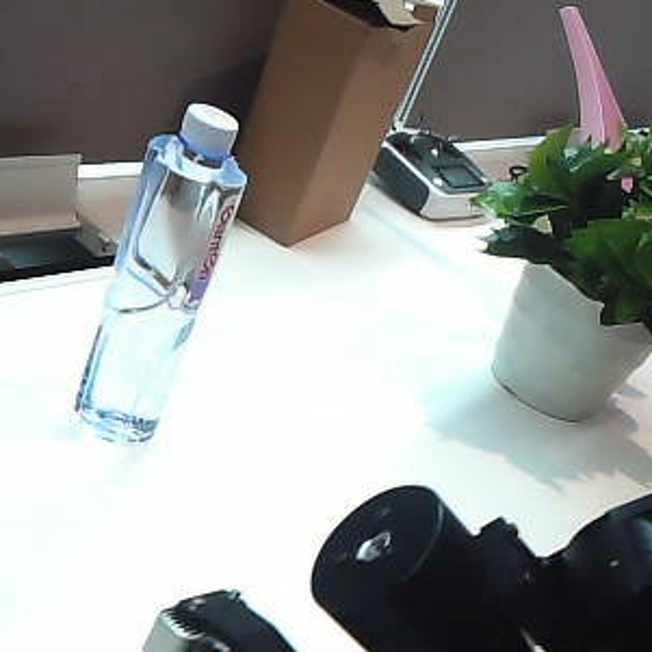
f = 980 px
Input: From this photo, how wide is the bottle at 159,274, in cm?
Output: 6.0 cm
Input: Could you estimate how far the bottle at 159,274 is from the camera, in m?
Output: 0.615 m
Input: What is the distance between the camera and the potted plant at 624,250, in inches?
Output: 31.7 in
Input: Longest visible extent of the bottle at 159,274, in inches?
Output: 9.2 in
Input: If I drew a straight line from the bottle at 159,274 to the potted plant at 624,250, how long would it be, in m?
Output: 0.405 m
